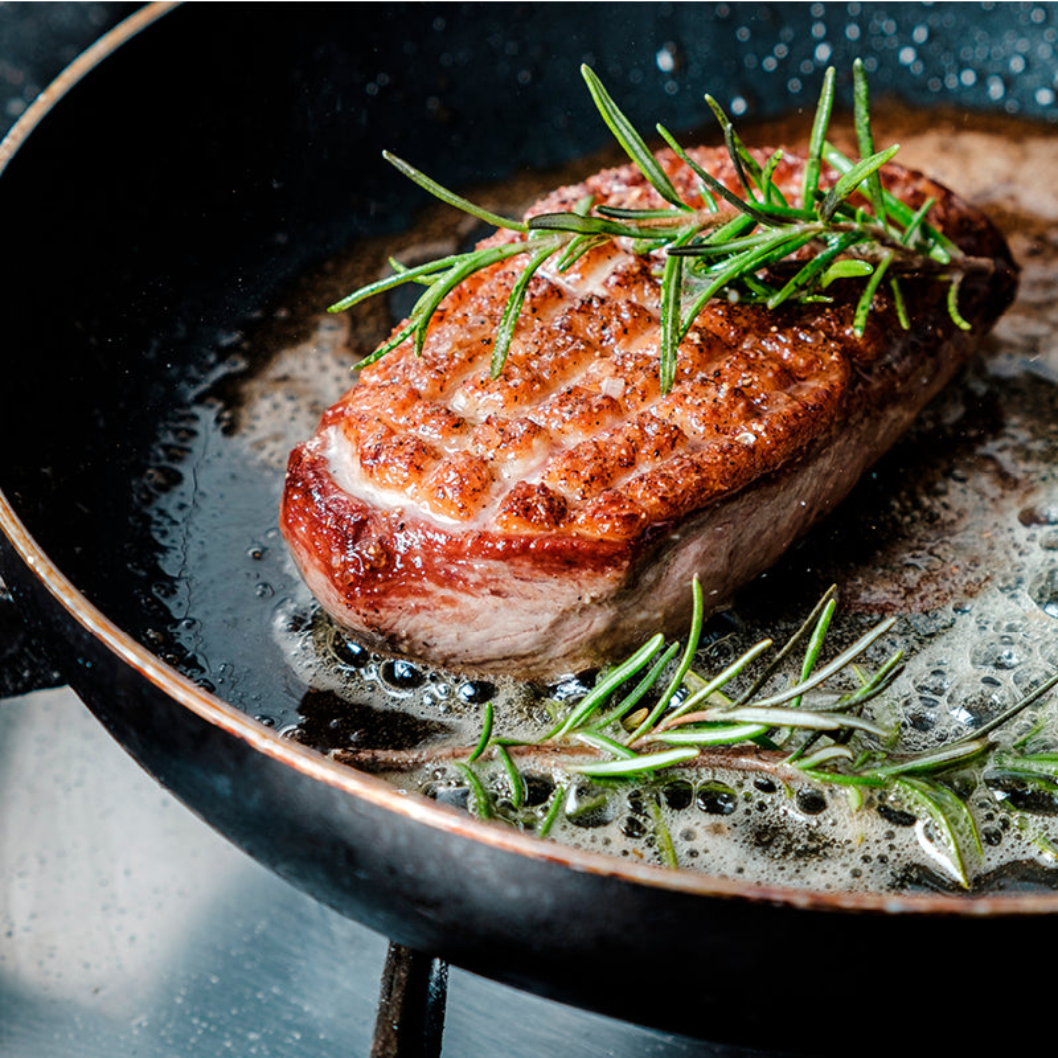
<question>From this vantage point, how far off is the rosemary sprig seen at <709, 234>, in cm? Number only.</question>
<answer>30</answer>
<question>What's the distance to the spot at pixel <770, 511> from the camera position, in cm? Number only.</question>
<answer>30</answer>
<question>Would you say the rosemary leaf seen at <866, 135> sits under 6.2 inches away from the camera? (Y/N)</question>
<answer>N</answer>
